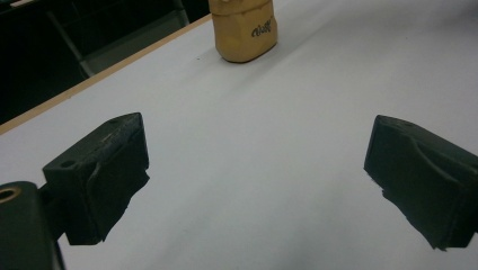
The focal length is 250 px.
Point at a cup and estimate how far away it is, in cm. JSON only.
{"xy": [245, 30], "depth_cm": 28.4}
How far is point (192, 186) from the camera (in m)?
0.184
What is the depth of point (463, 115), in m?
0.175
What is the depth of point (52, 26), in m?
1.257
